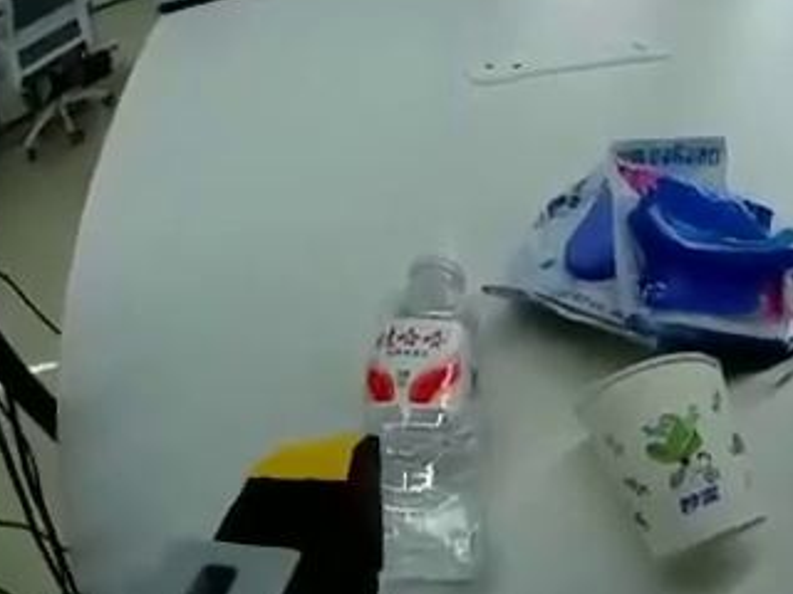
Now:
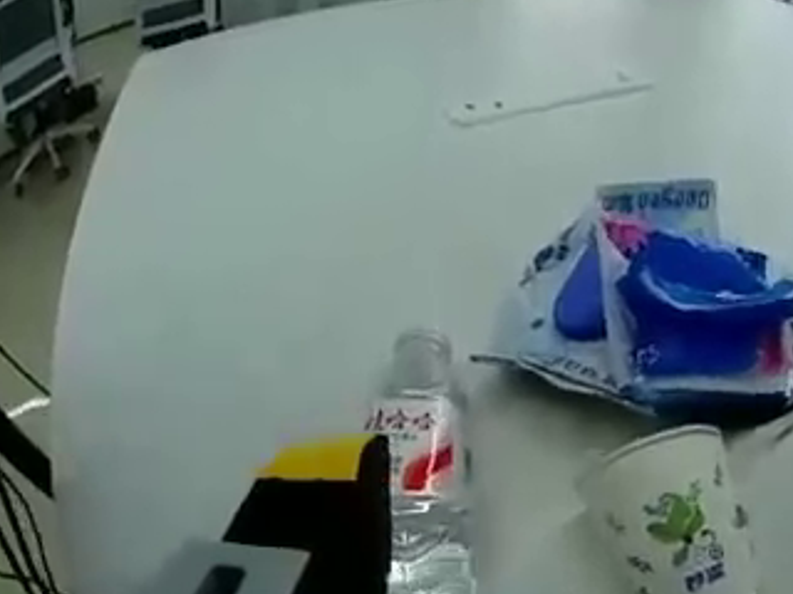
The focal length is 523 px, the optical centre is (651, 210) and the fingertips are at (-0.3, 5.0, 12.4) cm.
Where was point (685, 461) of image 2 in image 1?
[684, 385]
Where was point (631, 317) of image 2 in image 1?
[640, 252]
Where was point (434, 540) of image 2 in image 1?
[438, 458]
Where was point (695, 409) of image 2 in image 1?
[697, 345]
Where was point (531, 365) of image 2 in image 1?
[540, 296]
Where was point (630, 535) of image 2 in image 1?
[629, 456]
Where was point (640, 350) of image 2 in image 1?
[648, 284]
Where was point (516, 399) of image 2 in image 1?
[525, 331]
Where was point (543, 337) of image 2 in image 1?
[553, 276]
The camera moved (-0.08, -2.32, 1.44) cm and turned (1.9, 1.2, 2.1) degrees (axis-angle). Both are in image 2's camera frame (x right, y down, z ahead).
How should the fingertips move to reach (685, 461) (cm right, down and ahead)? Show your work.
Same point in image 1: (684, 385)
Lens distortion: too large to triangulate
Estimated depth ≈ 20.1 cm
Right of the camera ≈ 1.4 cm
Down from the camera ≈ 10.5 cm
From the fingertips = (right, down, depth) - fingertips = (1.4, 10.5, 20.1) - (-0.3, 5.0, 12.4) = (1.7, 5.5, 7.7) cm
If I closed now, would that point be between the fingertips? no
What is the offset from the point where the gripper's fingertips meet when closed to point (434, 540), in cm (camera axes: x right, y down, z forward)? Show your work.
Same point in image 1: (438, 458)
Lens distortion: too large to triangulate
Estimated depth ≈ 16.7 cm
Right of the camera ≈ -8.7 cm
Down from the camera ≈ 13.4 cm
From the fingertips = (right, down, depth) - fingertips = (-8.7, 13.4, 16.7) - (-0.3, 5.0, 12.4) = (-8.4, 8.4, 4.3) cm
If I closed now, would that point be between the fingertips? no
